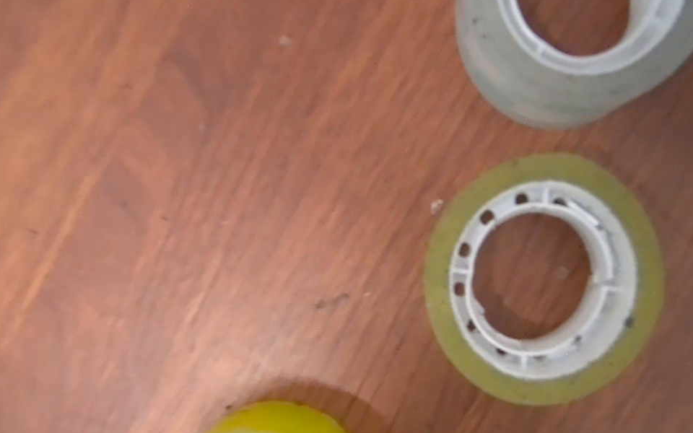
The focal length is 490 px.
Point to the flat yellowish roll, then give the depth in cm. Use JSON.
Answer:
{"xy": [543, 384], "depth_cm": 9.1}

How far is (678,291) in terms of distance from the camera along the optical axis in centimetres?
10.3

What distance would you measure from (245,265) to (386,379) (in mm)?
43

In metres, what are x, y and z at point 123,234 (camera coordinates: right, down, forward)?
(-0.054, 0.005, 0.126)

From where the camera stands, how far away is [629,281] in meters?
0.09

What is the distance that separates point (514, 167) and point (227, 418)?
83 mm

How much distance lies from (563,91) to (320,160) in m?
0.06

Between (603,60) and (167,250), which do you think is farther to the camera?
(167,250)

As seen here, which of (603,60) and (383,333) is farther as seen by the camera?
(383,333)

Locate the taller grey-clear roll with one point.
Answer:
(532,99)

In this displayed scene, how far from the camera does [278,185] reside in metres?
0.12

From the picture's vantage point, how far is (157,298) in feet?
0.41

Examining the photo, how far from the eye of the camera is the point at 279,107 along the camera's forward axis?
4.77 inches

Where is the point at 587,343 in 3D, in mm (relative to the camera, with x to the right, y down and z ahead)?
(49, 24, 91)

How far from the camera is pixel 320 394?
0.12 metres

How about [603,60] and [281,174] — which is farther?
[281,174]

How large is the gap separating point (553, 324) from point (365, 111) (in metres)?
0.06

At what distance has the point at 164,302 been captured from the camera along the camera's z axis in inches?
4.84

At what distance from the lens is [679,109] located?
106 mm
